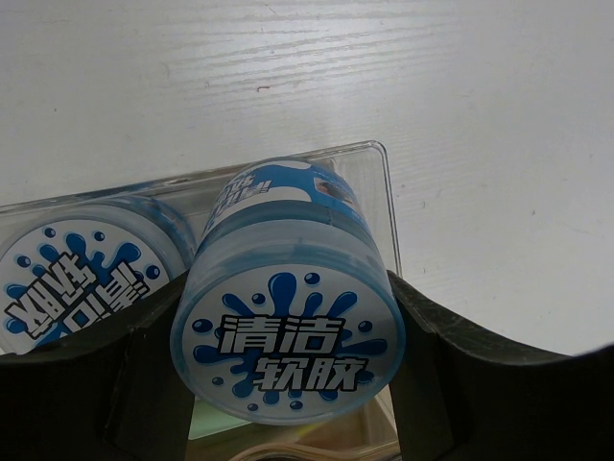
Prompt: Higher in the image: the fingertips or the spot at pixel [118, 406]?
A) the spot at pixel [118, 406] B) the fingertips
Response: B) the fingertips

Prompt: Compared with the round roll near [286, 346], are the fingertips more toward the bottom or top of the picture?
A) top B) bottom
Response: A) top

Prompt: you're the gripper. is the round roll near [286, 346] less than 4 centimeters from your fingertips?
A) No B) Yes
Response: A) No

